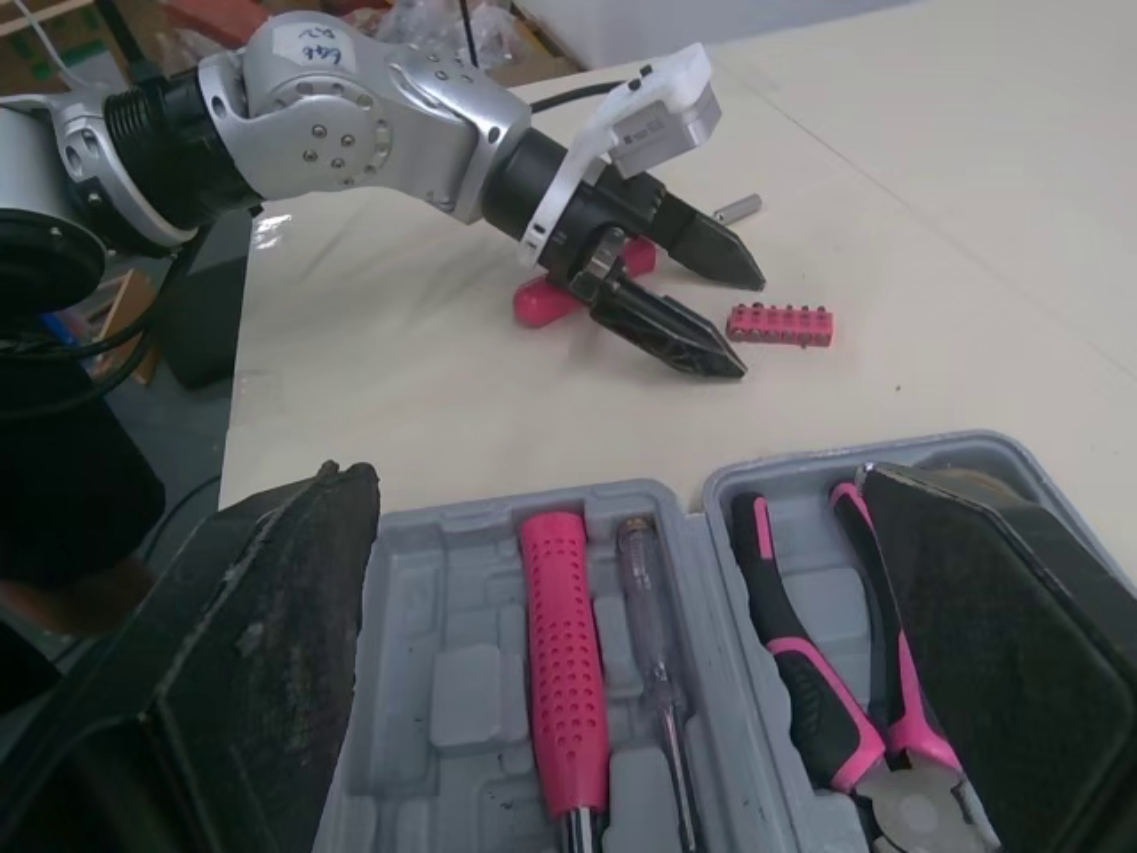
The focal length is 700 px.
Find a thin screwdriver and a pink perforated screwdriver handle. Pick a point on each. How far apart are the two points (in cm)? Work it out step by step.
Thin screwdriver: at (636, 542), depth ≈ 24.5 cm
Pink perforated screwdriver handle: at (571, 718), depth ≈ 19.9 cm
Gap across the image ≈ 4.9 cm
Depth gap = 24.5 - 19.9 = 4.6 cm
Total distance = √(gap across the image² + depth gap²) = √(4.9² + 4.6²) = 6.7 cm
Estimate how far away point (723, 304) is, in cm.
35.6
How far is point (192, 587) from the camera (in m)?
0.061
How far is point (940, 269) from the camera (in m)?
0.357
